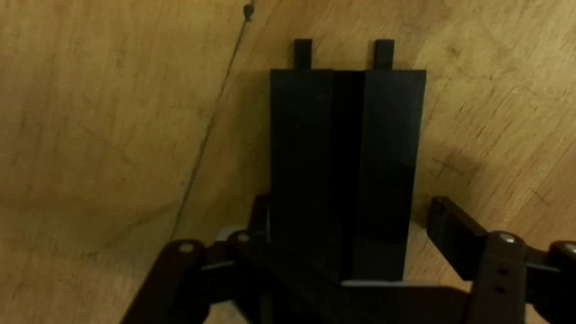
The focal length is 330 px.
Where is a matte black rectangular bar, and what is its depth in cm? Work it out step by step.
Location: (393, 87)
Edges: (359, 172), (413, 176)
Size in pixels = √((413 - 359)² + (176 - 172)²) = 54 px
True size ≈ 2.4 cm
Distance from the camera = focal length · true size / size in pixels = 330 · 2.4 / 54 = 14.7 cm
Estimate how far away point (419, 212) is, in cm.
16.7
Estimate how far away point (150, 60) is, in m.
0.144
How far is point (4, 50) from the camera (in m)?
0.140
